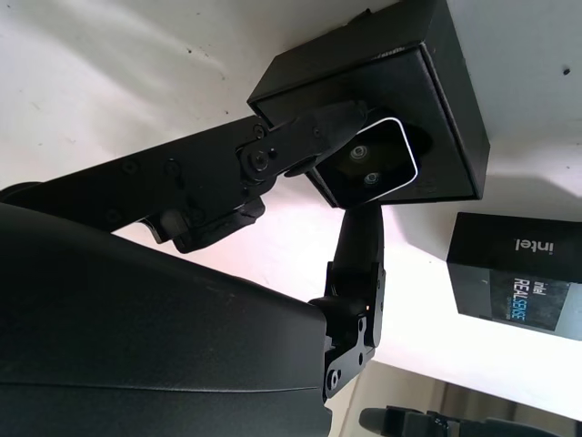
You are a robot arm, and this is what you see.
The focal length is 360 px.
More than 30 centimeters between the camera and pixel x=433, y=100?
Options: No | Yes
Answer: No
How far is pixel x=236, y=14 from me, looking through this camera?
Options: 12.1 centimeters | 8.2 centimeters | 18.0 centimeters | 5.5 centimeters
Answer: 18.0 centimeters
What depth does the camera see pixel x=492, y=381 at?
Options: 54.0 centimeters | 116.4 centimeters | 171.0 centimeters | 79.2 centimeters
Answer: 54.0 centimeters
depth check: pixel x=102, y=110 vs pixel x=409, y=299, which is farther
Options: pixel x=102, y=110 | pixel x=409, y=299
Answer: pixel x=409, y=299
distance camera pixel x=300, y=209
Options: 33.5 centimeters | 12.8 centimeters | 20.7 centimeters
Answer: 33.5 centimeters
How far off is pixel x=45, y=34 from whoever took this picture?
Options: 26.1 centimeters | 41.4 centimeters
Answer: 26.1 centimeters
